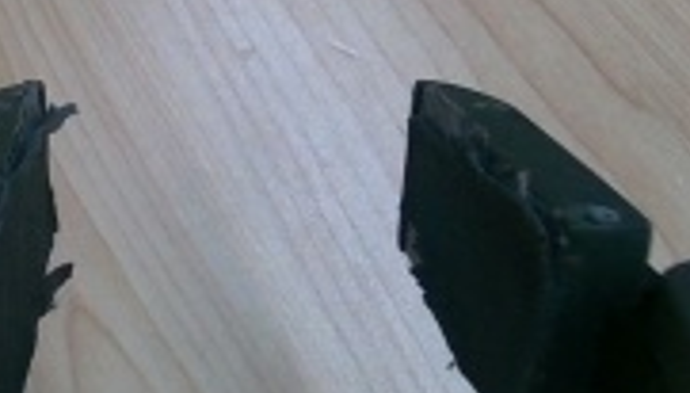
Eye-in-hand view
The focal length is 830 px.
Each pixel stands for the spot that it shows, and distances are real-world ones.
Straight-line distance, the point at (562, 307) to the point at (367, 173): one hundred six millimetres.
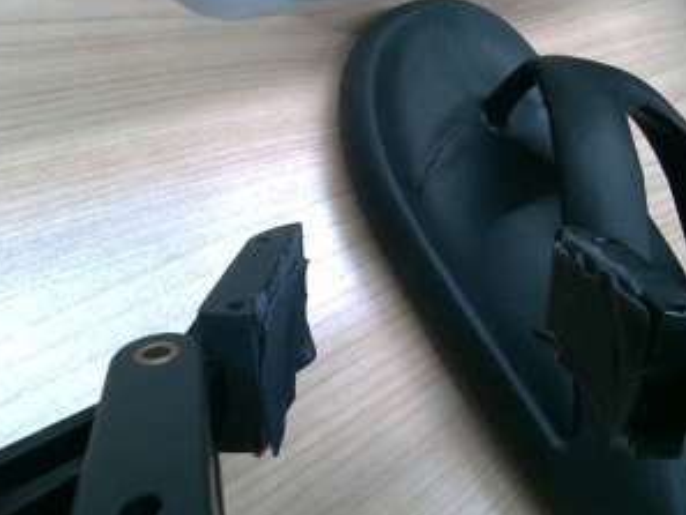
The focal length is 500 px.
Straight-line distance, the point at (58, 391) to the point at (673, 379): one hundred thirty-nine millimetres.
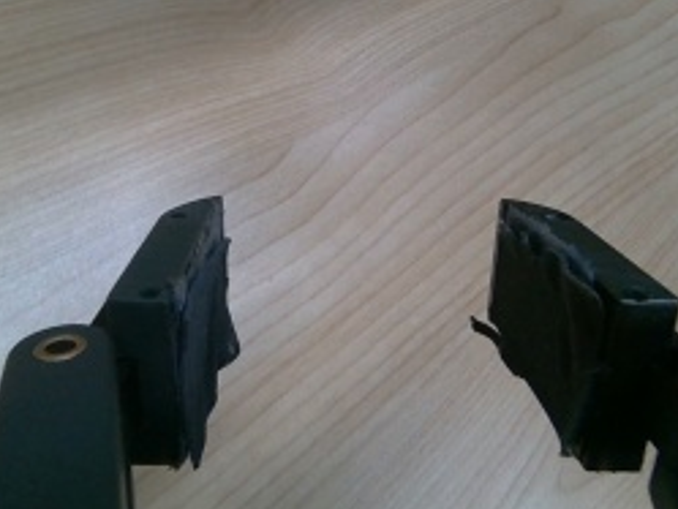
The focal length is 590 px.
Straight-line distance, the point at (83, 20) to the point at (673, 504): one hundred seventy-five millimetres.
